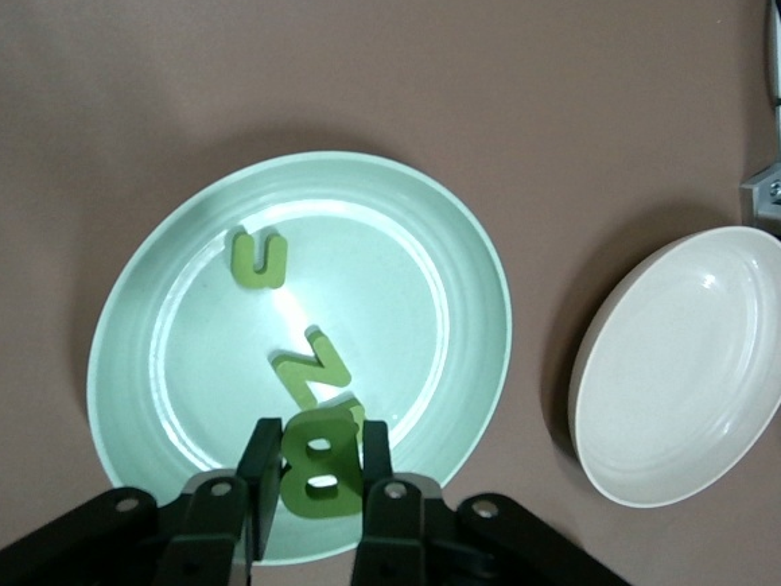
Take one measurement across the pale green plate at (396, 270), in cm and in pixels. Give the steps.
True size ≈ 18.8 cm
Edge pixels: (94, 338), (509, 308)
Size in the image = √((509 - 94)² + (338 - 308)²) = 416 px
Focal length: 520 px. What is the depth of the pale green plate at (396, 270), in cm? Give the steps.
Depth = focal length · true size / size in the image = 520 · 18.8 / 416 = 23.5 cm
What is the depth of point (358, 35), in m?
0.231
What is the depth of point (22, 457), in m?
0.220
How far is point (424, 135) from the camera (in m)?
0.255
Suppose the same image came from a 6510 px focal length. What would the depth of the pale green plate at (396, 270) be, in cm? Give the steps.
Depth = focal length · true size / size in the image = 6510 · 18.8 / 416 = 294.2 cm
